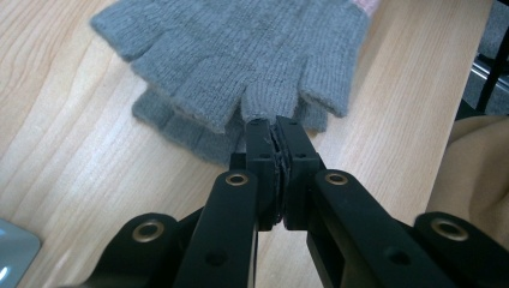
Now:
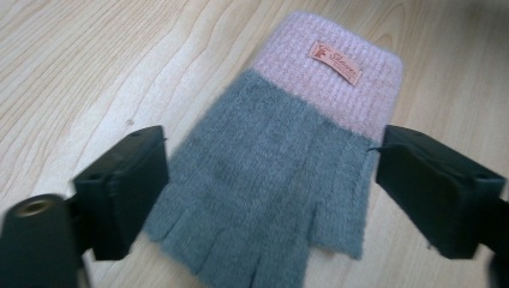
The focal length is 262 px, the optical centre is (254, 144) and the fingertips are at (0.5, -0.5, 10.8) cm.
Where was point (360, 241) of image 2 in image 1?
[346, 101]
